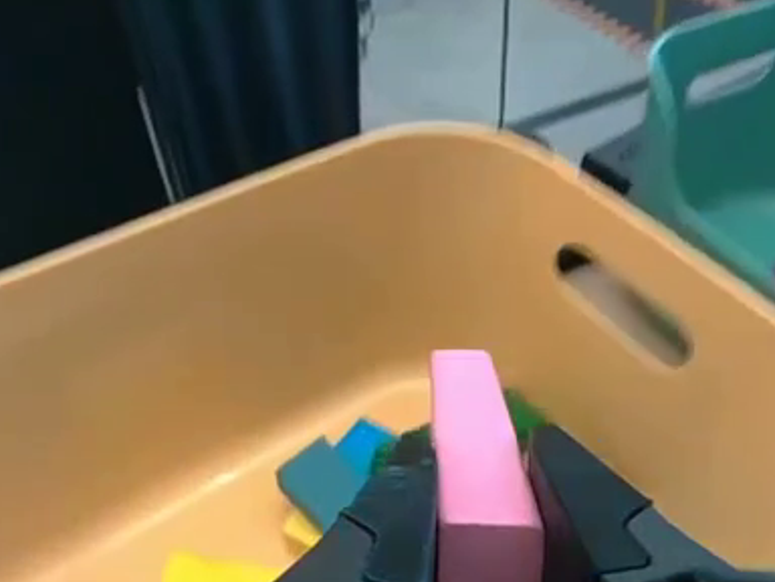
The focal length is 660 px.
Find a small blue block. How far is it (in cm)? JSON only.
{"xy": [317, 477], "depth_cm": 26.0}
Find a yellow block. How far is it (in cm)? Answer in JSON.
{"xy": [196, 576], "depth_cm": 24.7}
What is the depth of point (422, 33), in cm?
235.6
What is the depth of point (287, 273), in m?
0.239
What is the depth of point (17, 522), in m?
0.235
